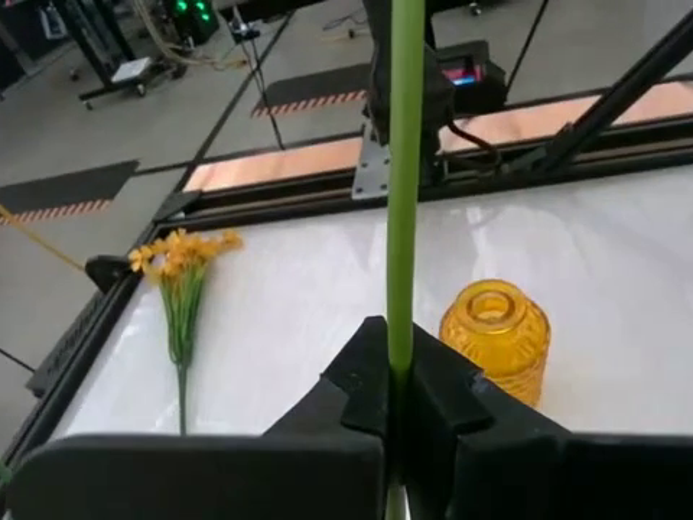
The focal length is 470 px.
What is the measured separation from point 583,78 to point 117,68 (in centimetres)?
395.4

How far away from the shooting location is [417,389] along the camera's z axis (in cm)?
7.7

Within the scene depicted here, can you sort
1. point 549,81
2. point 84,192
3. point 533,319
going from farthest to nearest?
1. point 84,192
2. point 549,81
3. point 533,319

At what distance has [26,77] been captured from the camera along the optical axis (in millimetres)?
5201

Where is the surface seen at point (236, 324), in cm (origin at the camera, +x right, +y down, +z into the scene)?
(-11.8, 6.9, 50.0)

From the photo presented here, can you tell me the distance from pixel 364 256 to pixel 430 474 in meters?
0.450

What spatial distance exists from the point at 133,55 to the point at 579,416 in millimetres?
5045

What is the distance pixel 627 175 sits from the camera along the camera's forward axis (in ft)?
1.624

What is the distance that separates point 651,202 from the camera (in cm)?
45.8

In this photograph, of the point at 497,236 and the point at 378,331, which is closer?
the point at 378,331

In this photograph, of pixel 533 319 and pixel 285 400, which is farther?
pixel 285 400

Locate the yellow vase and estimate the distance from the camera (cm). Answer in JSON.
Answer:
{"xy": [494, 335], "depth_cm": 29.0}

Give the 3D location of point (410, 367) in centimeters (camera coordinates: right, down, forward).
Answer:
(1.1, 1.9, 8.2)

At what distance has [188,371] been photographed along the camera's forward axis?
0.471m

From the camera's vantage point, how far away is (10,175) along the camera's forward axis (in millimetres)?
3595

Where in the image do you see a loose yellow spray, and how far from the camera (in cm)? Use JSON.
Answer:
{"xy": [179, 272], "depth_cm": 54.5}

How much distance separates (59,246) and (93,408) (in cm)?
251.3

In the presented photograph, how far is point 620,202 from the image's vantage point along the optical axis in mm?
470

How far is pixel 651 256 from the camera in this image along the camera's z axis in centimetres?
41.4
